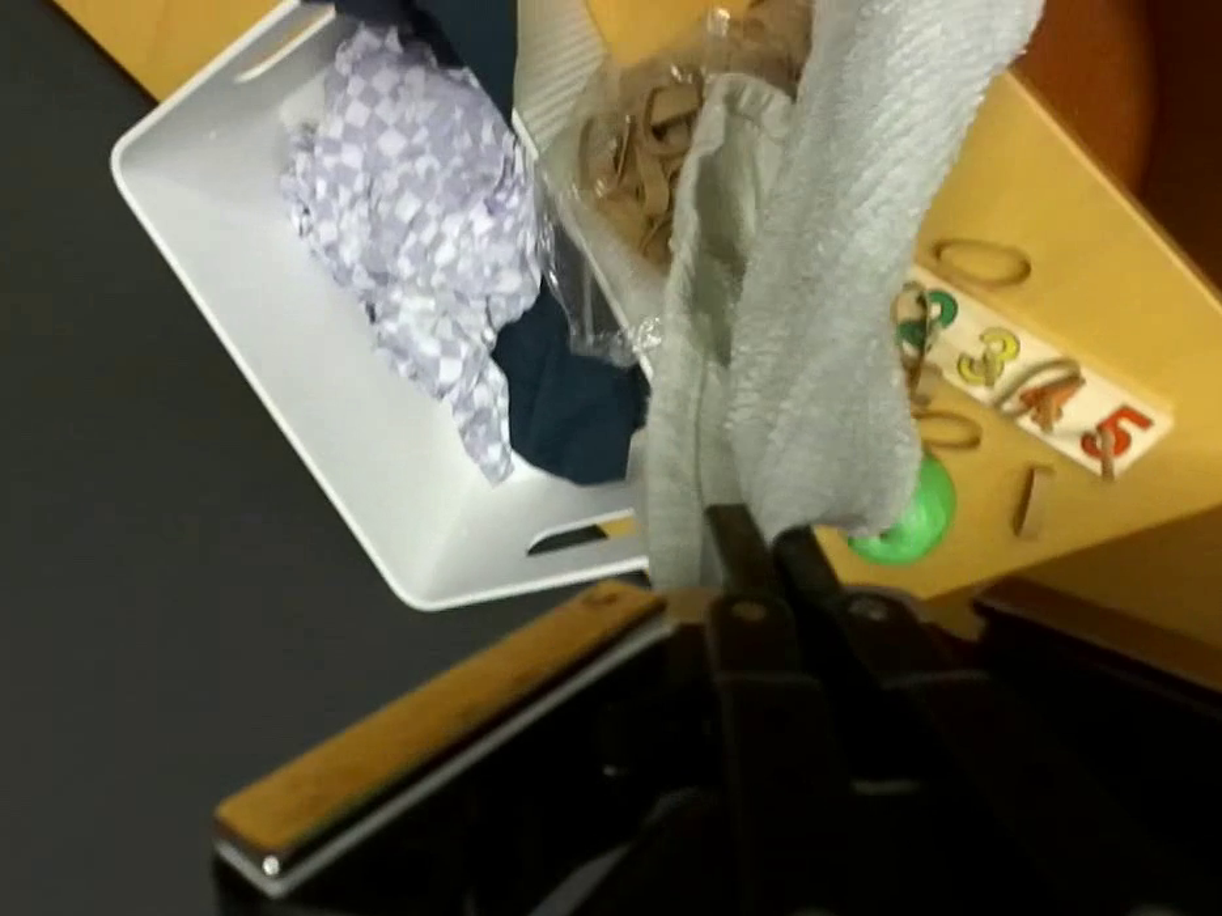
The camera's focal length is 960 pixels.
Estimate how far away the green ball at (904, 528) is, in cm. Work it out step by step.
True size ≈ 7.6 cm
Edges: (875, 562), (950, 478)
Size in the image = √((950 - 875)² + (562 - 478)²) = 113 px
Depth = focal length · true size / size in the image = 960 · 7.6 / 113 = 64.6 cm
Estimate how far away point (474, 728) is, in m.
0.099
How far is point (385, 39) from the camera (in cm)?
58.6
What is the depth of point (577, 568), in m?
0.639
